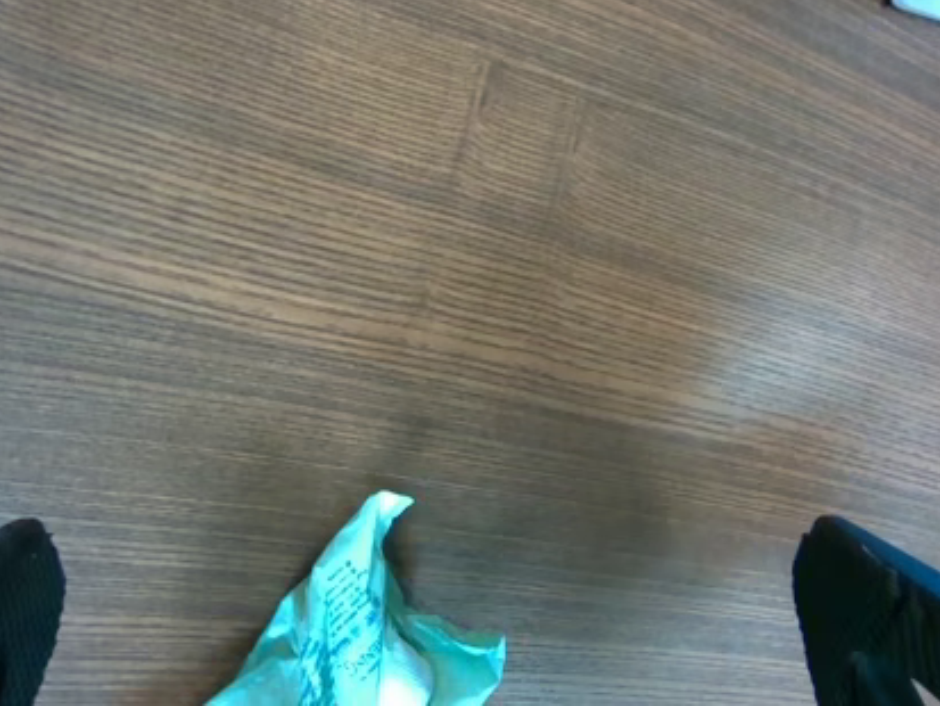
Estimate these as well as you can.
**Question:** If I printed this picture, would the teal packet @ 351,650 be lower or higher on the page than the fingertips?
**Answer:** Lower.

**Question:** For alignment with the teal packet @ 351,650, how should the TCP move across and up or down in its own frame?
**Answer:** Left 20 mm, then down 92 mm.

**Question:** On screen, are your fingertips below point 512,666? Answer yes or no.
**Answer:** No.

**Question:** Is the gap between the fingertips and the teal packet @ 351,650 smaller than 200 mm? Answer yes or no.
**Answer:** Yes.

